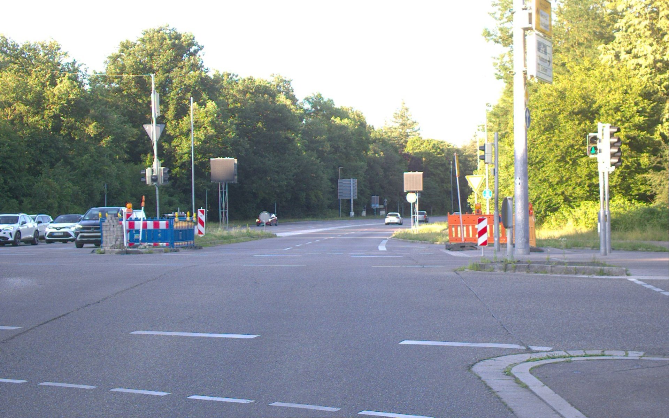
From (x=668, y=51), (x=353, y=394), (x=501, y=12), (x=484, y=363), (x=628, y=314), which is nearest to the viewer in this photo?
(x=353, y=394)

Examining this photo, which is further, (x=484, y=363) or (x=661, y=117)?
(x=661, y=117)

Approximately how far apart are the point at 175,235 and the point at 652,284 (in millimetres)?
25716

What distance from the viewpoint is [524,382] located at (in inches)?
384

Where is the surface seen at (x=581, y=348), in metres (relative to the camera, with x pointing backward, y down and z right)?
(-11.53, 1.38, 2.40)

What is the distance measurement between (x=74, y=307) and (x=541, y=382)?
8.47m

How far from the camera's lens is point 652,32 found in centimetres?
6337

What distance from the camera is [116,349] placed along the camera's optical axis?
11.8 meters

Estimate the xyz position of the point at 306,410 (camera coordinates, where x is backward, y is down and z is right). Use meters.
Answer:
(-8.40, 1.44, -0.18)

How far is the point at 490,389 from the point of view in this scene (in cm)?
938

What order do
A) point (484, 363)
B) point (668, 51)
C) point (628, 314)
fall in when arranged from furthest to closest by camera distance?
1. point (668, 51)
2. point (628, 314)
3. point (484, 363)

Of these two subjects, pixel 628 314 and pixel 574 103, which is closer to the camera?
pixel 628 314

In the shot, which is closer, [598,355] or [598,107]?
[598,355]

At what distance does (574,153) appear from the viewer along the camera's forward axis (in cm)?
6110

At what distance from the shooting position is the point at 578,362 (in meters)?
10.7

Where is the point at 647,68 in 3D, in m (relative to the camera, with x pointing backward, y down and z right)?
(-63.41, -7.21, 16.74)

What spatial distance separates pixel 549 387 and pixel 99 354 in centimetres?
448

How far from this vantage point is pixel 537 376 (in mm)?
9943

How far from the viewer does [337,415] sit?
8.22 metres

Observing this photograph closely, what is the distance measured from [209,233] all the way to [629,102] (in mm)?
23178

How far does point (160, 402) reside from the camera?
8.76m

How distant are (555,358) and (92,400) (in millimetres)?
4465

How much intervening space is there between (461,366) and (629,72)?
5351cm
